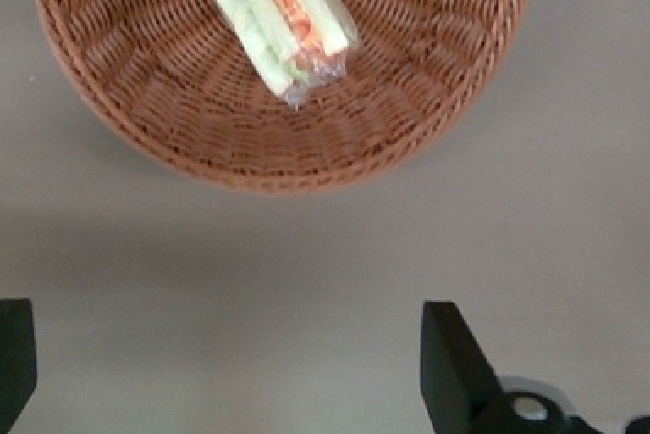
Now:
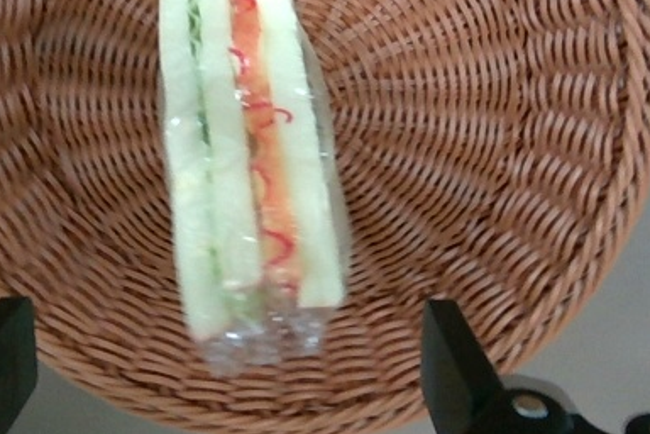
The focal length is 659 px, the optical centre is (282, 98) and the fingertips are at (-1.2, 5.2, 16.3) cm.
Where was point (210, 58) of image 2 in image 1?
out of view
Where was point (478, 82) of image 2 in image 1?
out of view
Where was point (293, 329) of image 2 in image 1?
[330, 74]
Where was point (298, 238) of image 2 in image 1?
[311, 19]
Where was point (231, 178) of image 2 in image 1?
[262, 5]
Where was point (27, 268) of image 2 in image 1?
[172, 131]
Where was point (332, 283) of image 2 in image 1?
[339, 36]
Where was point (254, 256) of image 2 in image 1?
[292, 39]
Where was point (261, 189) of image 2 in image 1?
[281, 3]
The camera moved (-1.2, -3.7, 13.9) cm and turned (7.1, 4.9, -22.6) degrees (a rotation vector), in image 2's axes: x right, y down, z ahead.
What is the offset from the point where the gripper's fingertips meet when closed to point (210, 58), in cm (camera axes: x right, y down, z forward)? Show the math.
Same point in image 1: out of view, so can't triangulate
Estimated depth ~ 22.2 cm
Right of the camera = (x - centre x) * depth / focal length = (210 - 282) * 22.2 / 659 = -2.4 cm
Down from the camera = (y - centre y) * depth / focal length = (58 - 98) * 22.2 / 659 = -1.3 cm
Offset = (right, down, depth) - fingertips = (-2.4, -1.3, 22.2) - (-1.2, 5.2, 16.3) = (-1.2, -6.5, 5.9) cm
Between the fingers? no
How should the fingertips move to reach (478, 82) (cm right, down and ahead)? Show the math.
Same point in image 1: out of view, so can't triangulate
Estimated depth ~ 28.6 cm
Right of the camera = (x - centre x) * depth / focal length = (478 - 282) * 28.6 / 659 = 8.5 cm
Down from the camera = (y - centre y) * depth / focal length = (82 - 98) * 28.6 / 659 = -0.7 cm
Offset = (right, down, depth) - fingertips = (8.5, -0.7, 28.6) - (-1.2, 5.2, 16.3) = (9.7, -5.9, 12.3) cm
Between the fingers? no
